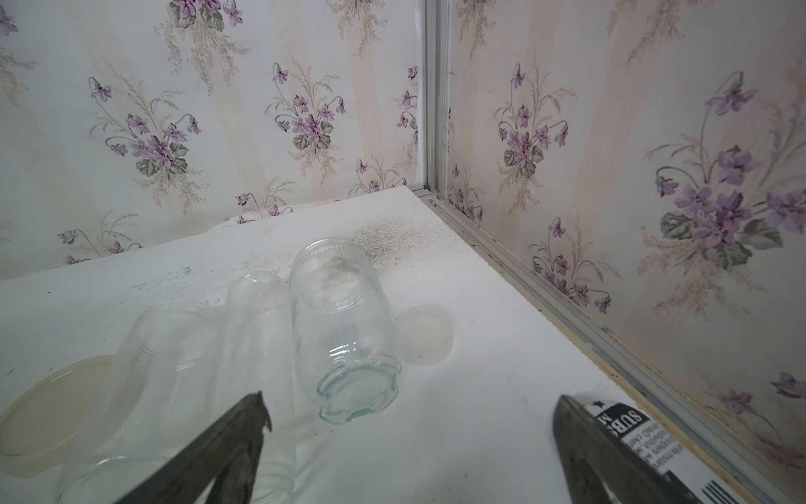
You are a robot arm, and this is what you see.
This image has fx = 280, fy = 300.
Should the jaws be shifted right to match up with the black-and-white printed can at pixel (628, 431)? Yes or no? yes
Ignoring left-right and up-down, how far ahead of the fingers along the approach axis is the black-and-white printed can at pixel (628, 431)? Still 4.3 cm.
